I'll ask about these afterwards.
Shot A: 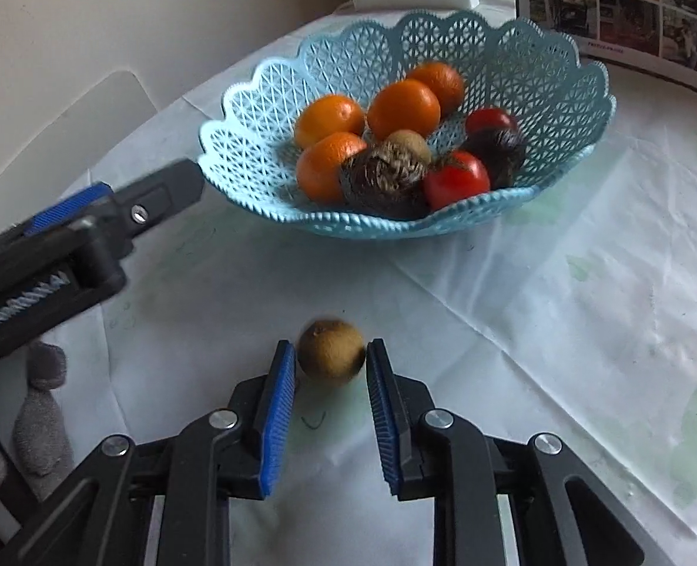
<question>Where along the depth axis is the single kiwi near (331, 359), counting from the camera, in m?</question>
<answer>0.113 metres</answer>
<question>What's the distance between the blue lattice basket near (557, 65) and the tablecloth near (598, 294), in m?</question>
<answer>0.132 metres</answer>
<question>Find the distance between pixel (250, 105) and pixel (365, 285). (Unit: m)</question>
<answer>0.141 metres</answer>
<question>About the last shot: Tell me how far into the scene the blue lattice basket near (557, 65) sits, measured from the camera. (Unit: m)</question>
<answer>0.154 metres</answer>
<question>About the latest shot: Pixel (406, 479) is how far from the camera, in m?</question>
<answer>0.067 metres</answer>
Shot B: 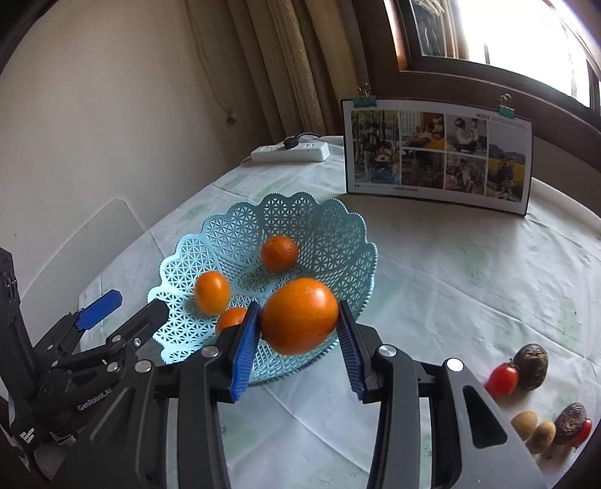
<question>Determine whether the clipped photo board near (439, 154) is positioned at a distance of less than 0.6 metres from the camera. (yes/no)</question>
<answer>yes</answer>
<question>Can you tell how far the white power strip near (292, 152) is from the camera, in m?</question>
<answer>0.463 metres</answer>
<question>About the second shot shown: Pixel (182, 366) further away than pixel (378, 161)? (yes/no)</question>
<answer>no</answer>
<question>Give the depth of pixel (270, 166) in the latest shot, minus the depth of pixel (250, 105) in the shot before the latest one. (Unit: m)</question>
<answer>0.277 metres</answer>
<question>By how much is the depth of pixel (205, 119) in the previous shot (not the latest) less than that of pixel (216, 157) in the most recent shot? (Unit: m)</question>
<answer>0.436 metres</answer>
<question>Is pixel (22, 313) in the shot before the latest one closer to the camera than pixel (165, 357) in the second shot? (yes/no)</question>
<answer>yes</answer>
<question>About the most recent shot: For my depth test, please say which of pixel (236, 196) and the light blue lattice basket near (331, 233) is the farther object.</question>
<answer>pixel (236, 196)</answer>
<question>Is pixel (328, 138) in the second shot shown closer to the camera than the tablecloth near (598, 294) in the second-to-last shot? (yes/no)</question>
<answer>no</answer>
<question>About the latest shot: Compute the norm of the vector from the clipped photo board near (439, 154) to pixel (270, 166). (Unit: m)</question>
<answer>0.346 metres</answer>
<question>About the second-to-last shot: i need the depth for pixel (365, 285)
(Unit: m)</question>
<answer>0.160 metres</answer>
